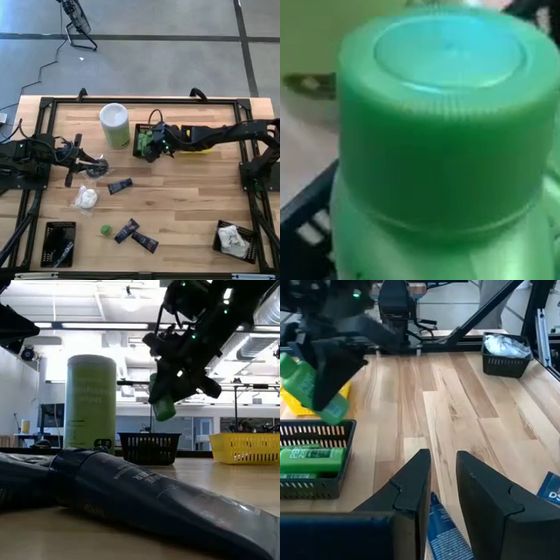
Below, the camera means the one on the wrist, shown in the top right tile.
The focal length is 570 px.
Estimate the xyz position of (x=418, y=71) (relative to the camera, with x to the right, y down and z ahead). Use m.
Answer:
(0.000, -0.006, 0.055)

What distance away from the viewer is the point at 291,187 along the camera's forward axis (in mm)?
242

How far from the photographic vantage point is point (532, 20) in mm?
203

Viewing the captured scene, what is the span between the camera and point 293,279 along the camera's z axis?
0.182m

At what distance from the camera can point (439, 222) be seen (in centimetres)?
5.7

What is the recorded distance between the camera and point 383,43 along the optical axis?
0.192ft

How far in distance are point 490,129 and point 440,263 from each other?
0.051ft

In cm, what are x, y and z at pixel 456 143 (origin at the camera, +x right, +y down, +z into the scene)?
(0.3, 0.0, 5.2)

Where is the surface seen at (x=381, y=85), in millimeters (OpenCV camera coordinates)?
(-4, -5, 53)

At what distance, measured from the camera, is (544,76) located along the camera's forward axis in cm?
5.6

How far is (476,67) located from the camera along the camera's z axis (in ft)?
0.184

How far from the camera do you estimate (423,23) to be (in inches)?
2.45

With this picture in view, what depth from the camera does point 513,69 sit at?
0.057 m
